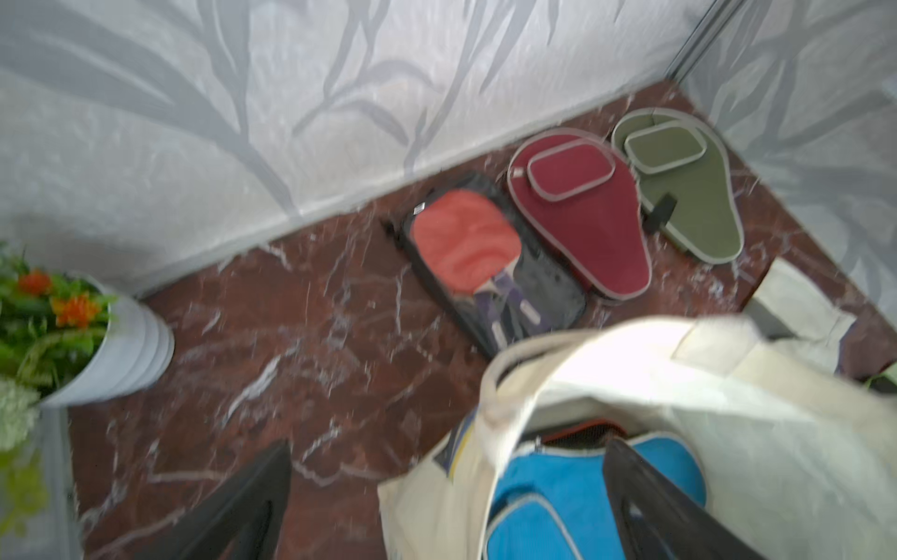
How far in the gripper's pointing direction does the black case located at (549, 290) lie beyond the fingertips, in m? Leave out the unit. 0.331
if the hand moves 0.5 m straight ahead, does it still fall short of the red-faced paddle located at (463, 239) No
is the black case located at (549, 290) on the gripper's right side Yes
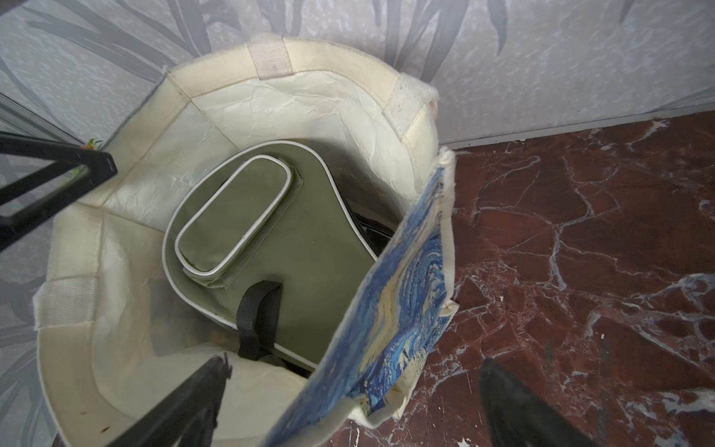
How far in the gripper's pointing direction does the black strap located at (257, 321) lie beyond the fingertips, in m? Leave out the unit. 0.101
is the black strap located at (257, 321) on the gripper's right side No
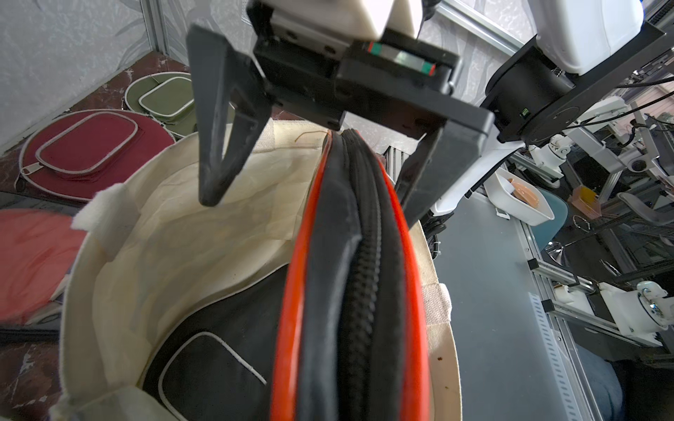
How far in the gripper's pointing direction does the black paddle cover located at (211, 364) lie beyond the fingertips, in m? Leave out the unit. 0.131
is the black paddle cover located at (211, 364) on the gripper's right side No
